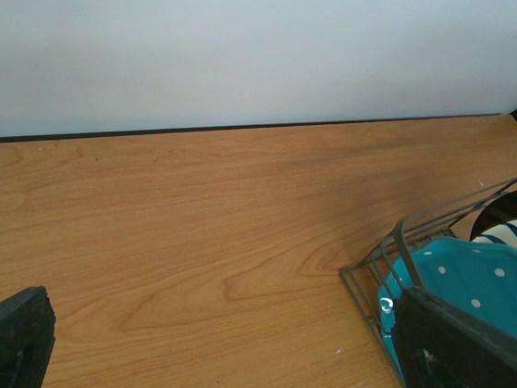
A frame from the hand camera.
How much approach distance remains between the fingertips and the teal plate near <457, 273> (inches)? -> approximately 7.2 inches
Which way should I jog the tool to line it up with the teal plate near <457, 273>, left or right? -> right
